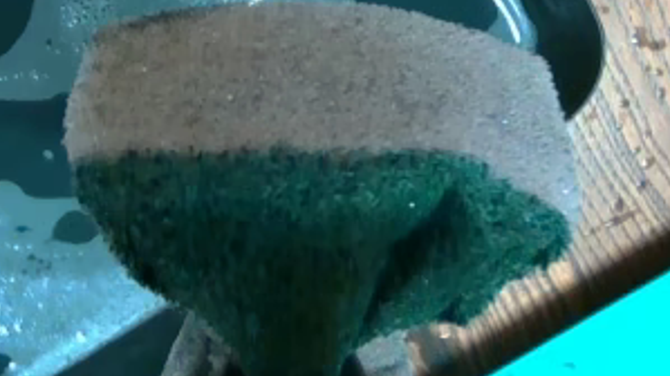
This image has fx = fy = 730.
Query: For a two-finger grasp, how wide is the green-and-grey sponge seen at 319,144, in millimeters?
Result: 48
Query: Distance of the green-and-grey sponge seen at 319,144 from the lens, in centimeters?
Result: 7.2
